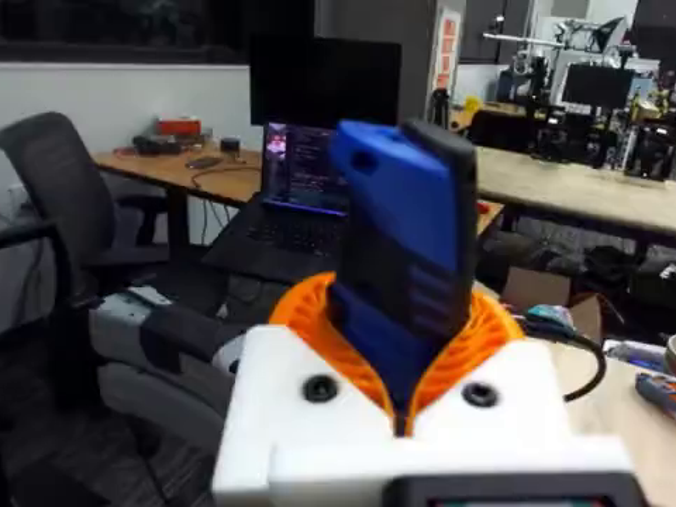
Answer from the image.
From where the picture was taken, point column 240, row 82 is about 2766 millimetres away.
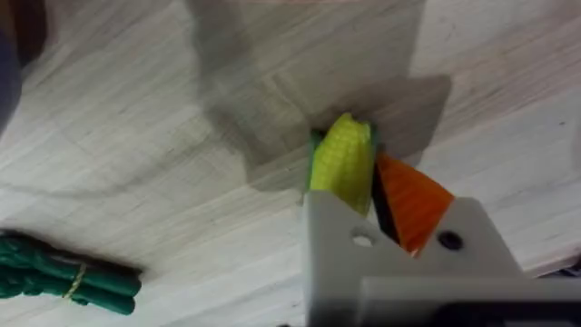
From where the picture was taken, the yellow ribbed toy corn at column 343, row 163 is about 170 millimetres away.
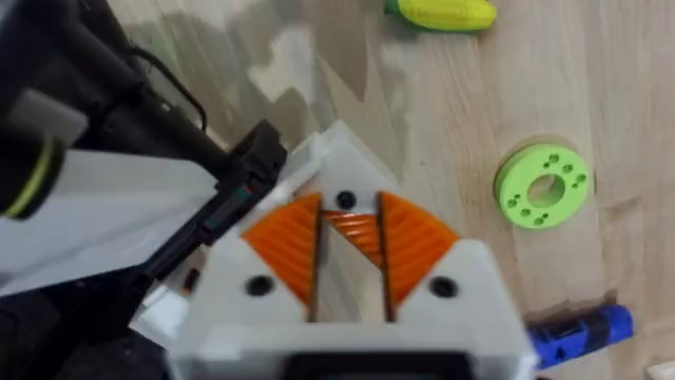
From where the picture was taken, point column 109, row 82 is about 174 millimetres away.
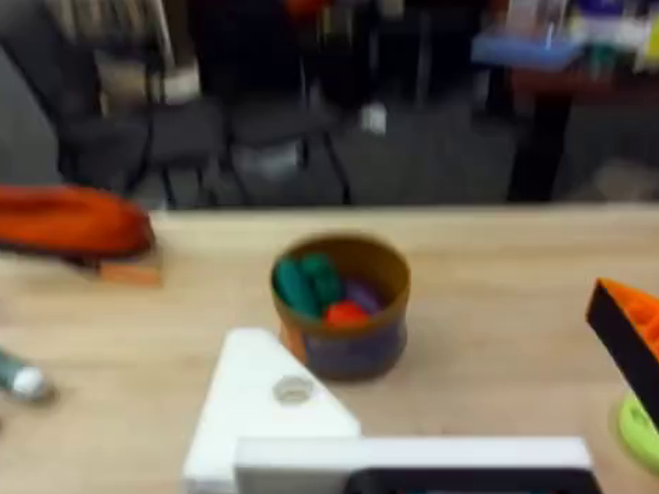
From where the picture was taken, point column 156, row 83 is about 3323 millimetres away.
